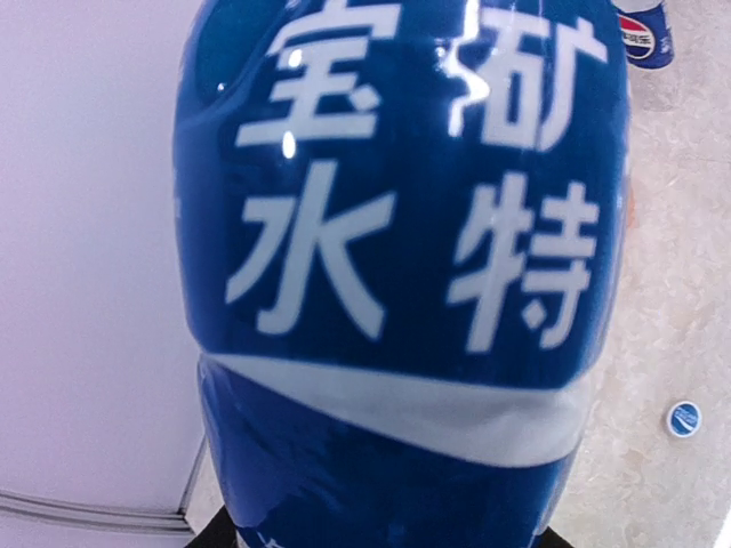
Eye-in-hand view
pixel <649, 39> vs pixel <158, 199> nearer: pixel <649, 39>
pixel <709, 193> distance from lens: 27.8 centimetres
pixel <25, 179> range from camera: 38.4 centimetres
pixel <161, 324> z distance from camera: 55.8 centimetres
